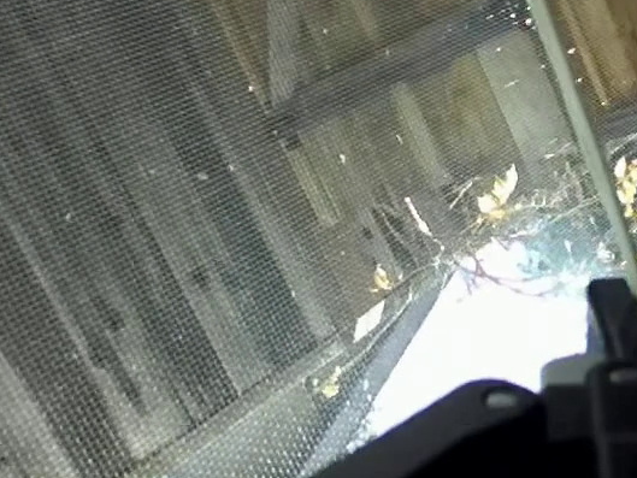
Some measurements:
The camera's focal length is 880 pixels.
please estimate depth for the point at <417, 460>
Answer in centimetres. 10.5 cm
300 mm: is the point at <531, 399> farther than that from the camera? no
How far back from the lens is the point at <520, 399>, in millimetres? 117 mm
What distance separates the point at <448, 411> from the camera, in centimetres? 11.6 cm
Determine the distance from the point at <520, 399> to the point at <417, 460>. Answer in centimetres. 2.0 cm
